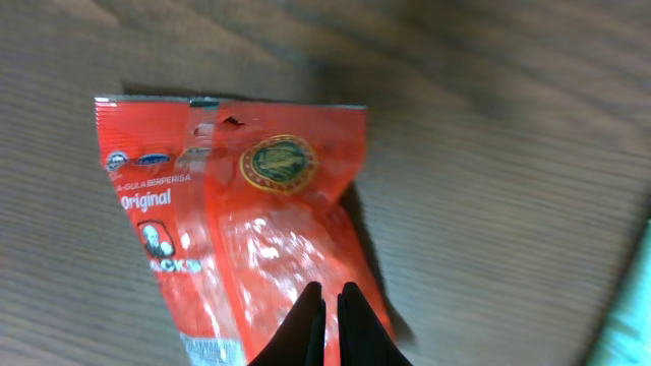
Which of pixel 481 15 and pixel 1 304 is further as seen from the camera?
pixel 1 304

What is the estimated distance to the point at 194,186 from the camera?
13.8cm

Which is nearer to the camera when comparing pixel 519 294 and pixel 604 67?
pixel 604 67

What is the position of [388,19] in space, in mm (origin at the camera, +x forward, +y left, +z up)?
(141, -26, 70)

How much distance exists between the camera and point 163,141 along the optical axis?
0.468 feet

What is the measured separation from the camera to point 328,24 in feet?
0.465

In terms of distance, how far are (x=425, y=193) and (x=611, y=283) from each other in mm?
105

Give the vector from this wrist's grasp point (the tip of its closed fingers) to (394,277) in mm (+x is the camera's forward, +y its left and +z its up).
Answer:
(68, -34, -13)

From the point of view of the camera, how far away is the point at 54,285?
0.169 m

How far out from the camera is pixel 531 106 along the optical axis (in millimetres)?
146

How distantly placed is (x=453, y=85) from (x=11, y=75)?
0.199 metres

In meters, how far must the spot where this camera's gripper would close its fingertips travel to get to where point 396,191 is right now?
0.075

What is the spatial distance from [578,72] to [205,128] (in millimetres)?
165

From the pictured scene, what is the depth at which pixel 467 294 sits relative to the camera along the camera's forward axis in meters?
0.165

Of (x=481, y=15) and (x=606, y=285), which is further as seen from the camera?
(x=606, y=285)

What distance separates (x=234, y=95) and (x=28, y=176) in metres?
0.110

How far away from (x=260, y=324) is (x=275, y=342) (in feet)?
0.316

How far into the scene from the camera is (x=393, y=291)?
165 millimetres

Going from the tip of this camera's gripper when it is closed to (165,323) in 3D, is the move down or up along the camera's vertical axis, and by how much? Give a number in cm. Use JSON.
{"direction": "down", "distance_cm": 4.0}

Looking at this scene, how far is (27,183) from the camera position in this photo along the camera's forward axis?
159 millimetres

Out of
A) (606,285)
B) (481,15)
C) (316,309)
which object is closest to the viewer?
(316,309)

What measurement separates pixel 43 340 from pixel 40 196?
0.080 metres

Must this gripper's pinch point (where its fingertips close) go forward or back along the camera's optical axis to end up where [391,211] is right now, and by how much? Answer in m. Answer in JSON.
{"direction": "forward", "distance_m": 0.062}

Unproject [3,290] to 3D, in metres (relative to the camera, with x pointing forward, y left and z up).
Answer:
(0.171, 0.169, -0.056)

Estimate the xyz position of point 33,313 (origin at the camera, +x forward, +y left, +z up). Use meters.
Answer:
(0.173, 0.156, -0.069)

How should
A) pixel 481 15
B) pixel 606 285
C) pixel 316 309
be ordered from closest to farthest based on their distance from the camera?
1. pixel 316 309
2. pixel 481 15
3. pixel 606 285

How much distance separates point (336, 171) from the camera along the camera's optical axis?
15.0cm
